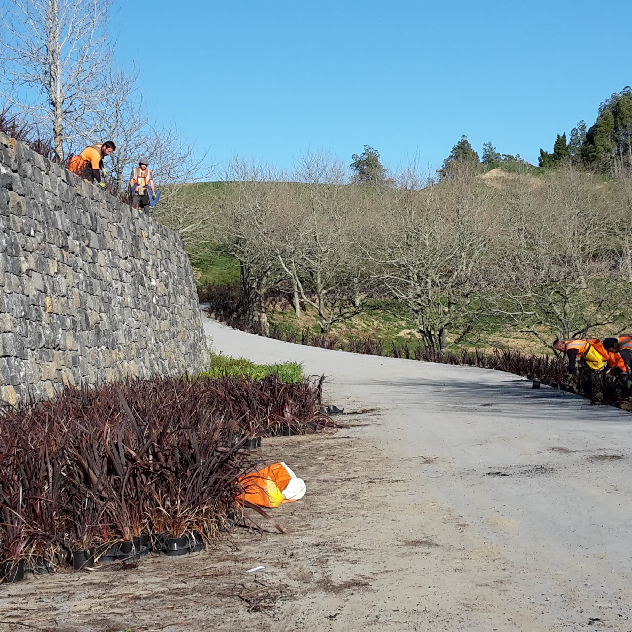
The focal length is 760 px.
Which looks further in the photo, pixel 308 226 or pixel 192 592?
pixel 308 226

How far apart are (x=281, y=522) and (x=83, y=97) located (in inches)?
855

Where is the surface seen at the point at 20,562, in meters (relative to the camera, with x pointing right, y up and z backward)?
(-1.74, -1.45, -4.47)

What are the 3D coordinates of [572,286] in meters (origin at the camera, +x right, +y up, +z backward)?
(8.54, 0.99, -25.25)

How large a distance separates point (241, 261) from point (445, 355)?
15230 mm

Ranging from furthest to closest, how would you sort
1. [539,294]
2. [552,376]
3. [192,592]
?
[539,294]
[552,376]
[192,592]

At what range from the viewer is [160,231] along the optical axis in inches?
634

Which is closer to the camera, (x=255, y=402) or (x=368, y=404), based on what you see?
(x=255, y=402)

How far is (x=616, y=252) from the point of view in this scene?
3150cm

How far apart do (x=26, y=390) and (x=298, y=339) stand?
2058 cm

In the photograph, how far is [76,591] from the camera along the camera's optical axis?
4137 mm

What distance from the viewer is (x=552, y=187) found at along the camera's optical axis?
40688mm

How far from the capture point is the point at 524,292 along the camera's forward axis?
2628cm

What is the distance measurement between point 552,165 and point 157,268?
2755 inches

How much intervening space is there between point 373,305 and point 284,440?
25.9 meters

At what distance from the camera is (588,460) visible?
6.95 m

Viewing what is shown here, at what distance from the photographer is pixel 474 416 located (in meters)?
10.3

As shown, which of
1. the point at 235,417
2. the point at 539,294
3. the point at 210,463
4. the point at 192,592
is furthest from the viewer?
the point at 539,294

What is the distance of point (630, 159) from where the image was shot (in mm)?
54594

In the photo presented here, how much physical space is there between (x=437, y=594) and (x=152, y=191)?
13899 millimetres

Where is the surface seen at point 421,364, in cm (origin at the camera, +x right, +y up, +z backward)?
(285, -130, -2047)

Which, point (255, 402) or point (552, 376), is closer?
point (255, 402)

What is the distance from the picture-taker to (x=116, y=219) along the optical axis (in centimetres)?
1284
